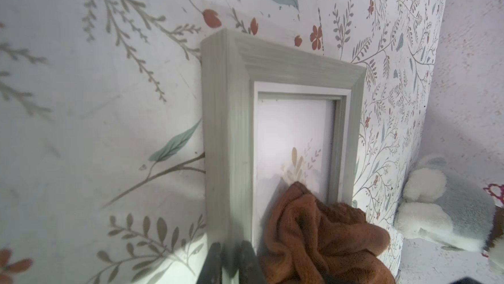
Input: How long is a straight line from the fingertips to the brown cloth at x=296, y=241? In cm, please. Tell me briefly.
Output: 4.7 centimeters from the fingertips.
